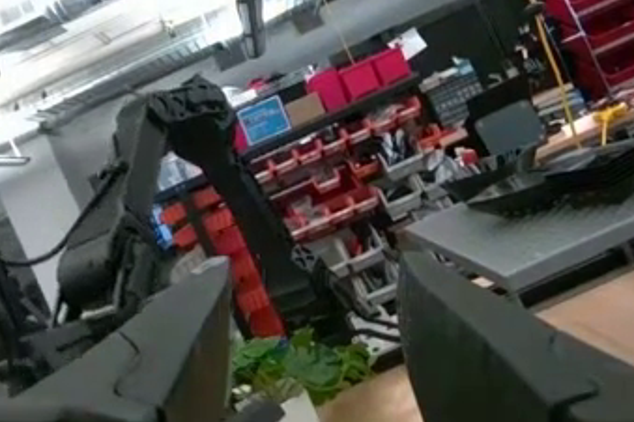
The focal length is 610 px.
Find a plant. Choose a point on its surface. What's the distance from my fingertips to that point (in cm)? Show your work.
Where the fingertips would meet: at (308, 279), depth ≈ 10.9 cm
Plant: at (281, 366), depth ≈ 59.4 cm
Ahead = object depth - fingertip depth = 59.4 - 10.9 = 48.5 cm
Right of the fingertips ≈ 2.1 cm
Down from the fingertips ≈ 16.8 cm
Straight-line distance = √(ahead² + right² + down²) = √(48.5² + 2.1² + 16.8²) = 51.4 cm
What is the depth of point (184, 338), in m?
0.07
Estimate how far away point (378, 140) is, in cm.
225.1
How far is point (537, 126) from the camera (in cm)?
215.3
